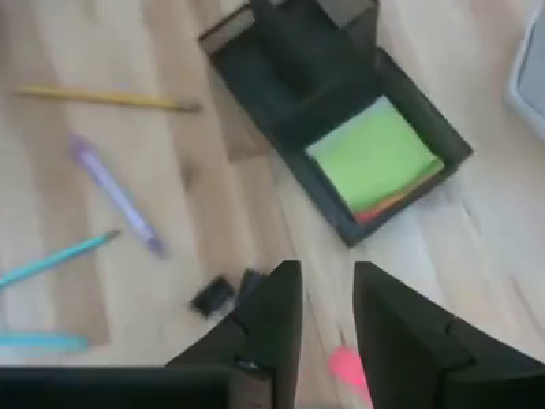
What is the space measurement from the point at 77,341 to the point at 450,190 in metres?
0.325

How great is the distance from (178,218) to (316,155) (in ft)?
0.416

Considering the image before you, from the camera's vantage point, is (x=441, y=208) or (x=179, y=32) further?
(x=179, y=32)

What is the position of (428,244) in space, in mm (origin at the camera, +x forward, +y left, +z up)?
(338, -120, -31)

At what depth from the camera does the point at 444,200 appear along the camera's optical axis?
34.2 centimetres

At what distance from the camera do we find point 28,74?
424 mm

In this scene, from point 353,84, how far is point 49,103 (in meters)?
0.281

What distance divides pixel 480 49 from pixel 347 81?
12.7 cm

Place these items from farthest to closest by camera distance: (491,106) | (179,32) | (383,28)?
(179,32) > (383,28) > (491,106)

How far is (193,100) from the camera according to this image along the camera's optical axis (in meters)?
0.390

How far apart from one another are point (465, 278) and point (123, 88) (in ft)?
1.090

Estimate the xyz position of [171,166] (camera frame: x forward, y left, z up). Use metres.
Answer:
(0.384, 0.087, 0.033)

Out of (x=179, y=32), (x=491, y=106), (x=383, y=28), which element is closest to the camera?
(x=491, y=106)

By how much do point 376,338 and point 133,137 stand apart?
35.1 centimetres

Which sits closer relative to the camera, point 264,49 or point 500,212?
point 500,212

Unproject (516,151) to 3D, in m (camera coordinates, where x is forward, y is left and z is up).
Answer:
(0.338, -0.191, 0.041)

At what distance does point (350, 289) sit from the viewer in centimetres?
34.2

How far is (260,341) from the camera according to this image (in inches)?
2.60

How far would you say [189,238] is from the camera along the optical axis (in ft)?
1.216

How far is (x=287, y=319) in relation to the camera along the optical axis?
0.243 feet

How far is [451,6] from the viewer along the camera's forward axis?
36.6 centimetres

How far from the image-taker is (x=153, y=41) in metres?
0.408

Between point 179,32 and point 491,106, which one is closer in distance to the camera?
point 491,106
